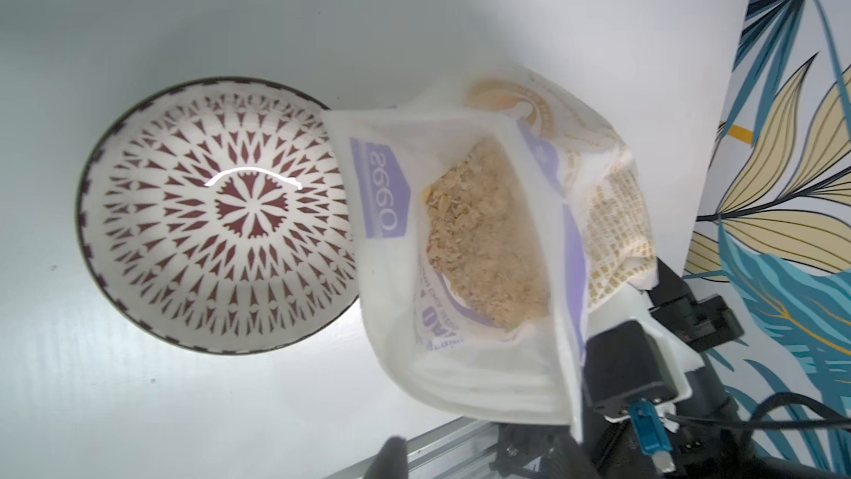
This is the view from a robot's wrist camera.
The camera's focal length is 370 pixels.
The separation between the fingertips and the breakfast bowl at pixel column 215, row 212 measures 0.175 metres.
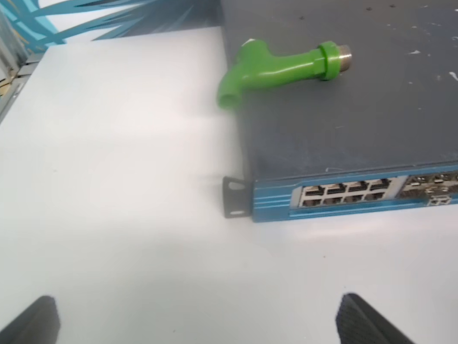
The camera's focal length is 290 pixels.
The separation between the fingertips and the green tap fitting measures 0.175 metres.
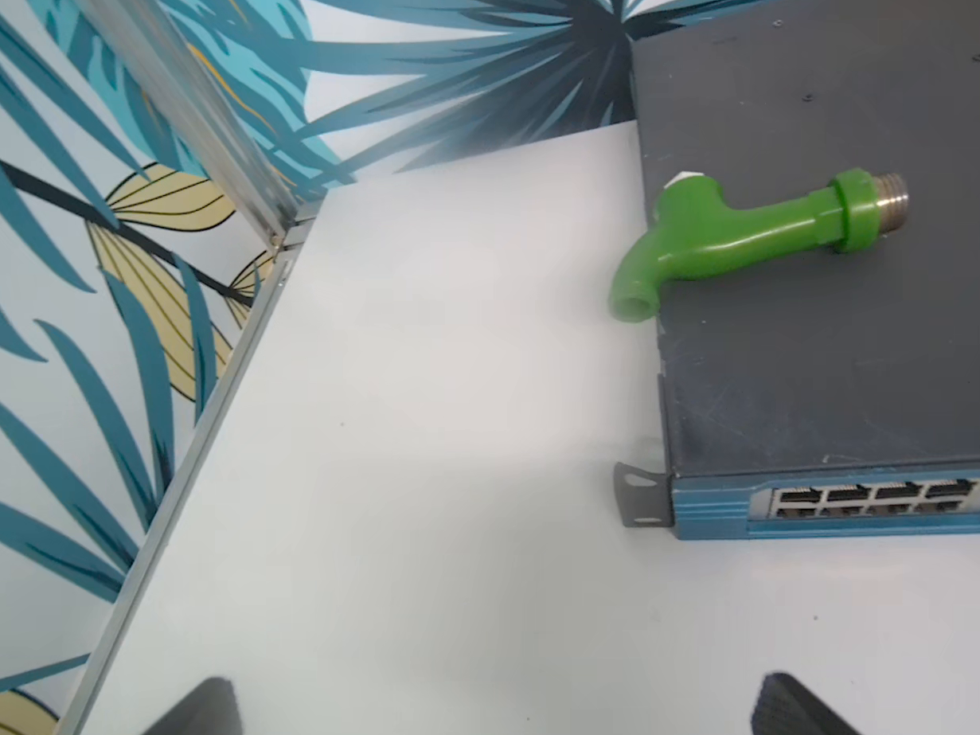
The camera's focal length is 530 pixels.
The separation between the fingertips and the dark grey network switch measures 0.219 metres.
